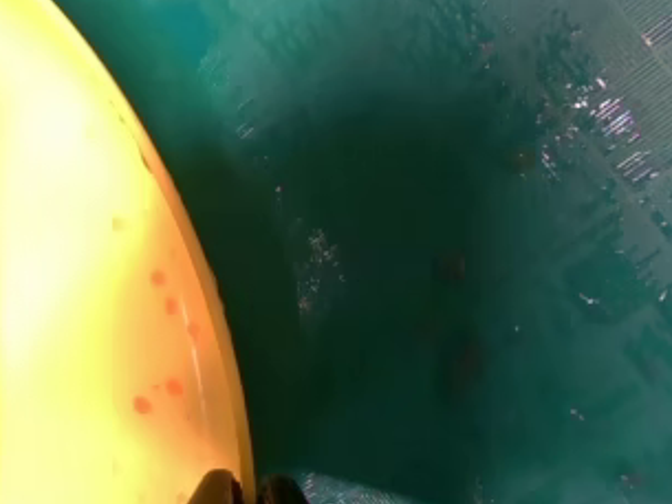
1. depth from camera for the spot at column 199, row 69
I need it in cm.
10.2 centimetres.
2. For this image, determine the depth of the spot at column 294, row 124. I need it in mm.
101 millimetres.
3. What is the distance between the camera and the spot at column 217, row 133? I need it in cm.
10.3 centimetres.
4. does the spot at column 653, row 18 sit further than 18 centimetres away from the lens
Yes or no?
No.
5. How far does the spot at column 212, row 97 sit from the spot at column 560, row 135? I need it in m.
0.047 metres.
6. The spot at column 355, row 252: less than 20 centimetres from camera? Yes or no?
Yes.
